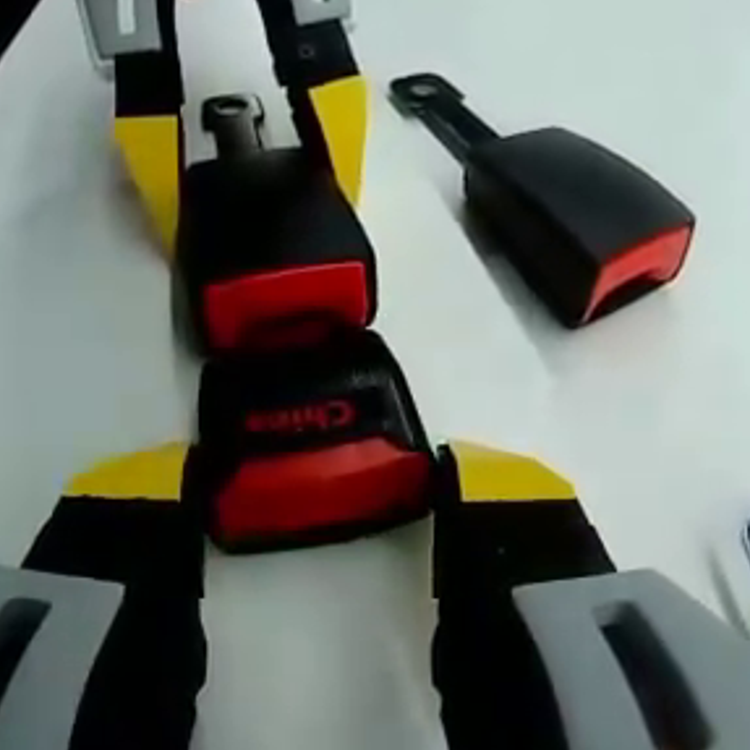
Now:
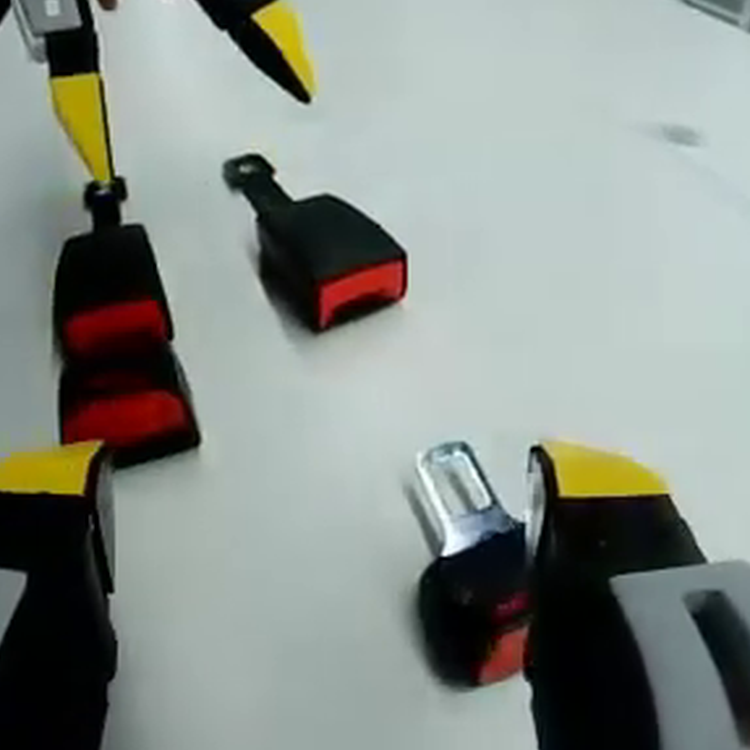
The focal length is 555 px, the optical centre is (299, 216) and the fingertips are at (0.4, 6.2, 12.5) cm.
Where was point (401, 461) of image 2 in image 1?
[701, 522]
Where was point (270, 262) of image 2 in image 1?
[490, 219]
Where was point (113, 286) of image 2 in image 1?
[280, 238]
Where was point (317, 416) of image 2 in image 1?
[583, 445]
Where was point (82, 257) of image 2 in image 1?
[216, 193]
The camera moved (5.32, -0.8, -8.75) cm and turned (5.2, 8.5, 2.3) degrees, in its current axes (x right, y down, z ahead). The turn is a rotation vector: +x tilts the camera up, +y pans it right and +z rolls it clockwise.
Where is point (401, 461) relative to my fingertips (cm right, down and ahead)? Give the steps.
In image 1: (701, 522)
Lens distortion: too large to triangulate
Depth ≈ 19.1 cm
Right of the camera ≈ 3.8 cm
Down from the camera ≈ 9.2 cm
From the fingertips = (right, down, depth) - fingertips = (3.8, 9.2, 19.1) - (0.4, 6.2, 12.5) = (3.4, 3.0, 6.6) cm
Between the fingers? no
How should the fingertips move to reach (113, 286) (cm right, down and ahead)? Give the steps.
In image 1: (280, 238)
Lens distortion: too large to triangulate
Depth ≈ 22.7 cm
Right of the camera ≈ -8.0 cm
Down from the camera ≈ 3.0 cm
From the fingertips = (right, down, depth) - fingertips = (-8.0, 3.0, 22.7) - (0.4, 6.2, 12.5) = (-8.4, -3.2, 10.2) cm
Between the fingers? no
